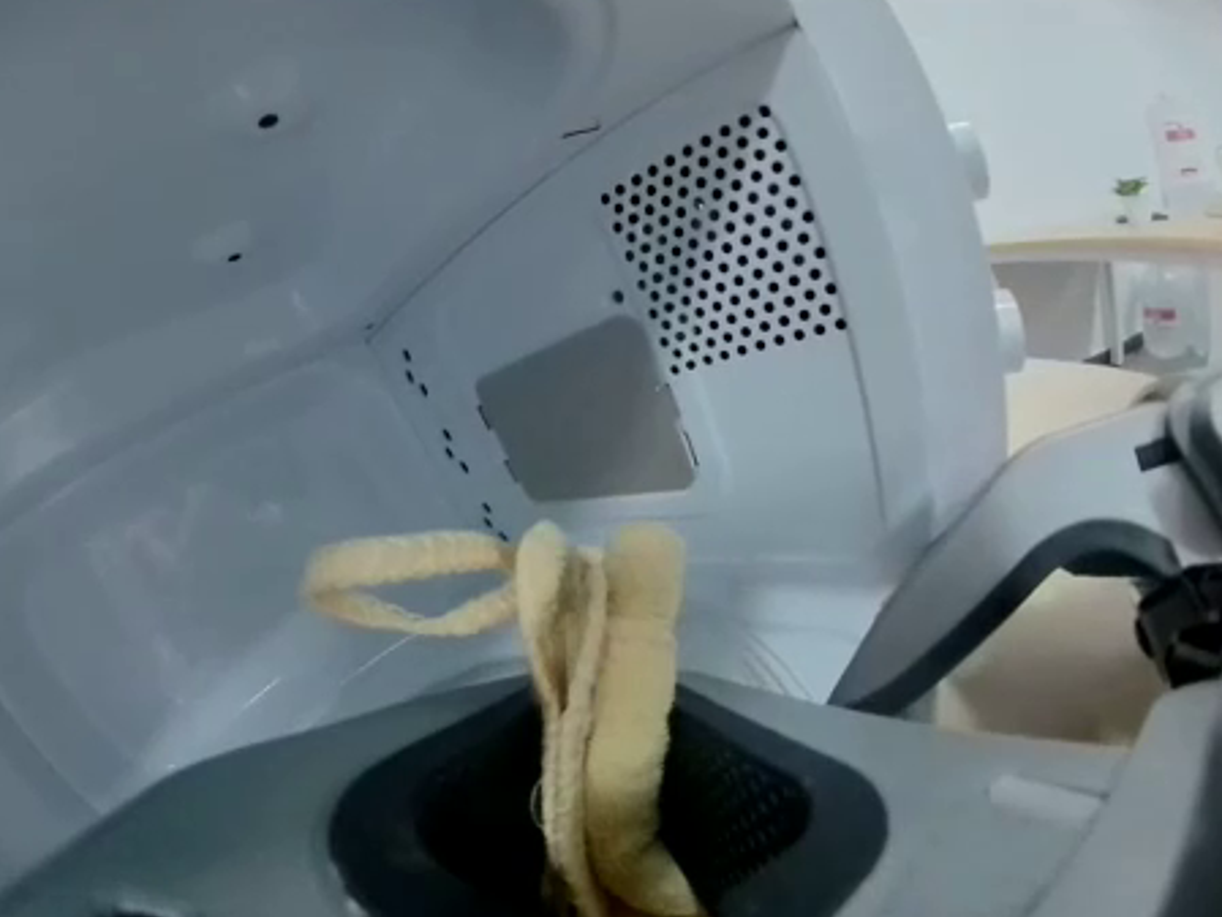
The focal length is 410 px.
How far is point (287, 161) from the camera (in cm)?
7.9
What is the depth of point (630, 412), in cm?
15.1
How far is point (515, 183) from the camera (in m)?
0.121
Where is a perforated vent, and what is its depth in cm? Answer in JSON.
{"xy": [719, 235], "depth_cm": 10.4}
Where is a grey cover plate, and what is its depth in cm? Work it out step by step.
Location: (586, 409)
Opposite edges: (550, 343), (619, 494)
Apparent size = √((619 − 550)² + (494 − 343)²) = 166 px
Real size ≈ 6.9 cm
Depth = focal length × real size / apparent size = 410 × 6.9 / 166 = 17.0 cm
